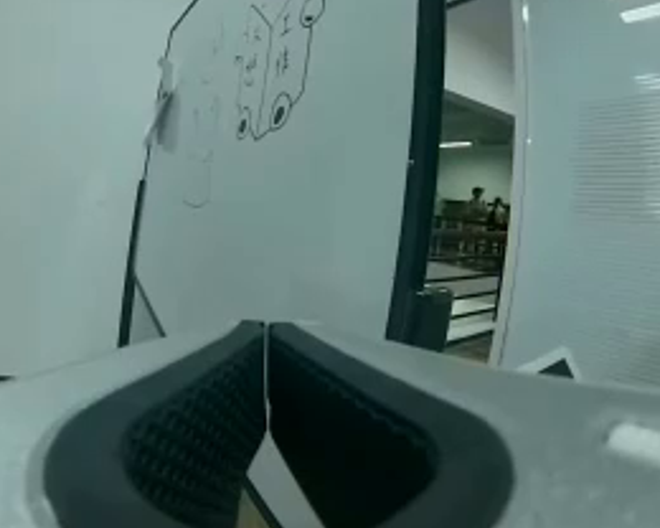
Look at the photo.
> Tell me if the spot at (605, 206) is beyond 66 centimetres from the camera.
Yes.
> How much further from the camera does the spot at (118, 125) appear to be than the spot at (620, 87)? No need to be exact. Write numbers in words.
Twenty-three centimetres.
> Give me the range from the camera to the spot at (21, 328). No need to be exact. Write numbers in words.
One hundred forty-nine centimetres.
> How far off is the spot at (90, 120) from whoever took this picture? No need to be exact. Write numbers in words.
One hundred forty-one centimetres.
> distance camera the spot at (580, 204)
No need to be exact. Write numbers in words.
One hundred forty-six centimetres.
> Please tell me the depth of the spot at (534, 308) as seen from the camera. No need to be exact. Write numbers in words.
One hundred sixty-three centimetres.
